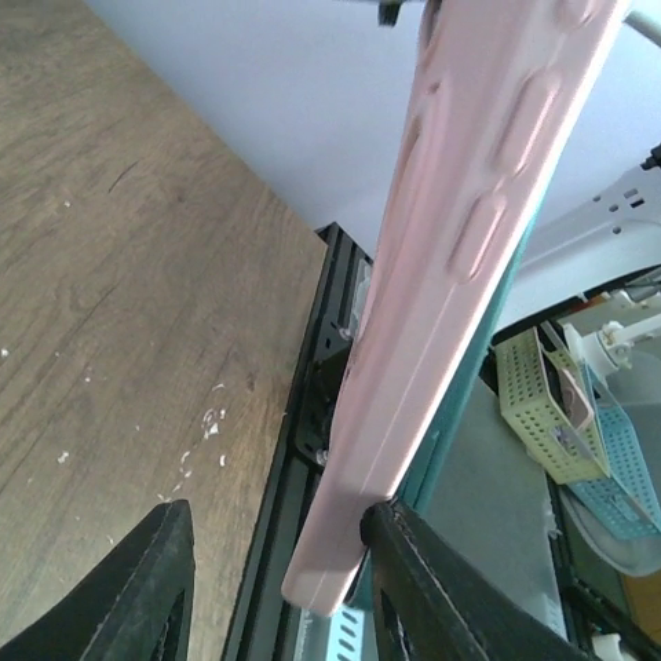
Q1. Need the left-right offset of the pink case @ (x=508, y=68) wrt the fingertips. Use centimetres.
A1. right by 3

